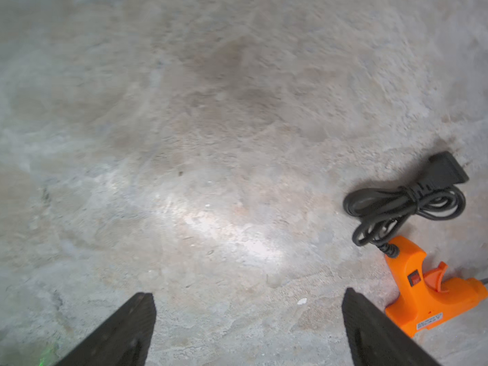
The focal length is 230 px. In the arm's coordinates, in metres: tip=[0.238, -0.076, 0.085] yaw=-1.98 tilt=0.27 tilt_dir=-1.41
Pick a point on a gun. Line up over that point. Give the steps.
Gun: pixel (428, 290)
Going straight down, the gripper lands at: (226, 213)
Error right in the picture ≈ 0.182 m
Error up in the picture ≈ -0.088 m
Picture right, in the arm's axes = (cos(yaw), sin(yaw)) = (cos(-1.98), sin(-1.98)) = (-0.398, -0.917)
Picture up, in the arm's axes = (-sin(yaw), cos(yaw)) = (0.917, -0.398)
Move = error right × picture right + error up × picture up = 0.182 × (-0.398, -0.917) + (-0.088) × (0.917, -0.398) = (-0.153, -0.132) m
Target = tip + move = (0.238, -0.076) + (-0.153, -0.132) = (0.085, -0.208) m
Distance to move = √((-0.153)² + (-0.132)²) = 0.202 m
Lined up already (within 0.02 m)? 0.202 ≥ 0.02, so no
